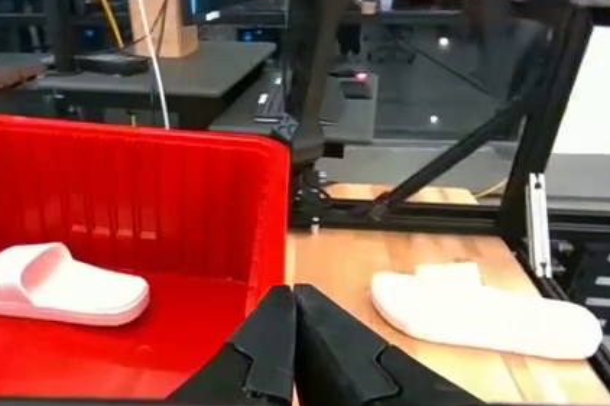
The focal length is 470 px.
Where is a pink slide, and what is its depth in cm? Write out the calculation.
Location: (26, 281)
Edge pixels: (43, 318), (52, 243)
Span in pixels = √((52 - 43)² + (318 - 243)²) = 76 px
Actual span ≈ 9.4 cm
Distance from the camera = focal length · actual span / span in pixels = 470 · 9.4 / 76 = 58.1 cm
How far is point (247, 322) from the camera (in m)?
0.08
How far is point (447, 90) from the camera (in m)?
3.57
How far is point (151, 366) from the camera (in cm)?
50.2
